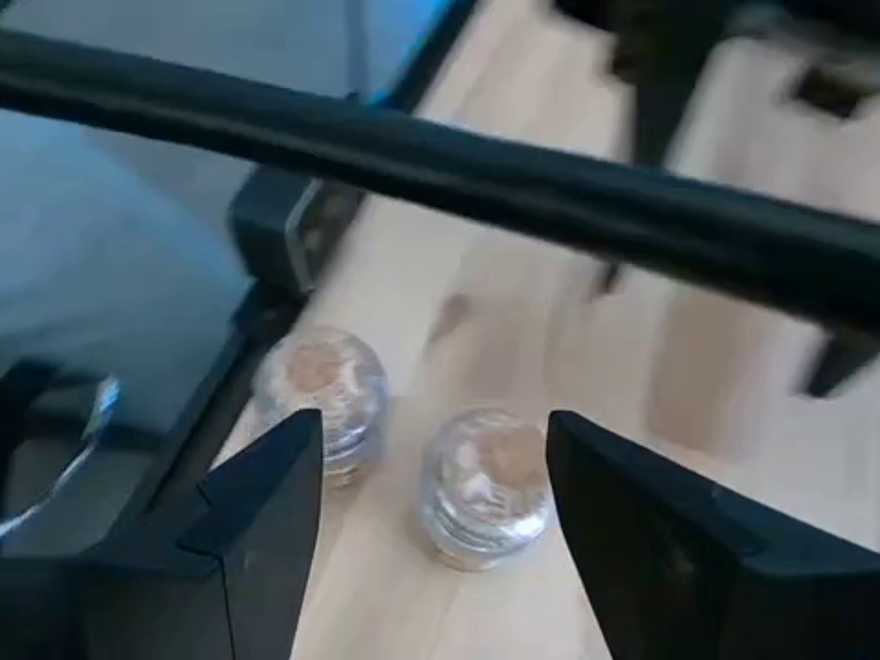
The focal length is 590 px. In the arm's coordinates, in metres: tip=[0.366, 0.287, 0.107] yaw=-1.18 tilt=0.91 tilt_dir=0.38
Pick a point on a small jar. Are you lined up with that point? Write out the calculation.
Small jar: at (484, 468)
Going straight down, the gripper lands at: (407, 558)
Gap right in the picture ≈ 0.018 m
Gap up in the picture ≈ 0.012 m
Picture right, in the arm's axes = (cos(yaw), sin(yaw)) = (cos(-1.18), sin(-1.18)) = (0.381, -0.925)
Picture up, in the arm's axes = (-sin(yaw), cos(yaw)) = (0.925, 0.381)
Move = gap right * picture right + gap up * picture up = 0.018 * (0.381, -0.925) + 0.012 * (0.925, 0.381) = (0.018, -0.012) m
Goal = tip + move = (0.366, 0.287) + (0.018, -0.012) = (0.384, 0.275) m
Distance to move = sqrt(0.018^2 + (-0.012)^2) = 0.022 m
Lined up (within 0.02 m)? 0.022 >= 0.02, so no
